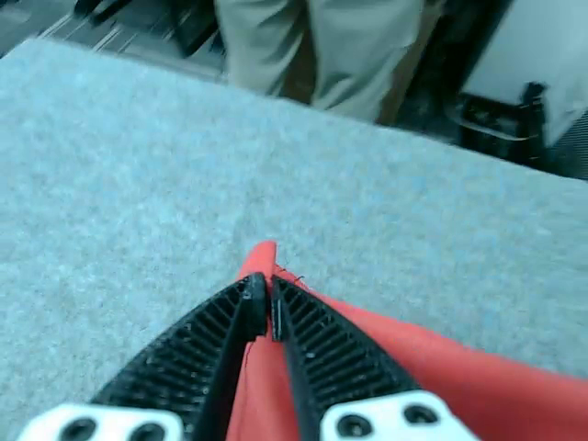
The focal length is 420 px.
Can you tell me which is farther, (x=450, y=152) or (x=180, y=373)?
(x=450, y=152)

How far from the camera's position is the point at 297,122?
0.56m

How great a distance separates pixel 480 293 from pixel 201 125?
0.38 metres

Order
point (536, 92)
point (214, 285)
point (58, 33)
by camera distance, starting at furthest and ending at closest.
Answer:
point (58, 33), point (536, 92), point (214, 285)

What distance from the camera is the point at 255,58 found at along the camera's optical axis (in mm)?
855

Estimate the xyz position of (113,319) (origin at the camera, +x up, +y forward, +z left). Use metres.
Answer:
(-0.095, 0.384, 0.156)

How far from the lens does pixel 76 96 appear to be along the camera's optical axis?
0.55 m

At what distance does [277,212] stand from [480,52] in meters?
1.07

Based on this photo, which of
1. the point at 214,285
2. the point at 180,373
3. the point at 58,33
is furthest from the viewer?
the point at 58,33

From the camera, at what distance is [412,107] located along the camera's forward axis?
1.47 meters

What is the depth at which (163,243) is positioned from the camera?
17.09 inches

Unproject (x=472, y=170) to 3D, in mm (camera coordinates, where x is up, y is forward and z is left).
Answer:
(57, 532, -240)

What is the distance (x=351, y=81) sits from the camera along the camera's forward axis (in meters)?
0.84

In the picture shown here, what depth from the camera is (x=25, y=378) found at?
1.141 feet

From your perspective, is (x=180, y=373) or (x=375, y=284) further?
(x=375, y=284)

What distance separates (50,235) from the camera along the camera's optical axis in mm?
427

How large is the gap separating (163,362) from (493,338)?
1.296 feet

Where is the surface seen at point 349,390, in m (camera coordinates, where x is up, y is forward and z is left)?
(-0.035, 0.084, -0.013)

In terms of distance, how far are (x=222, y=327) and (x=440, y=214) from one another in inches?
17.01

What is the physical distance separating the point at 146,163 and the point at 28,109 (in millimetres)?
181

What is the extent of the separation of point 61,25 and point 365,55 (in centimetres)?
172.4

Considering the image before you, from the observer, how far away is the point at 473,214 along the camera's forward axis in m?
0.49
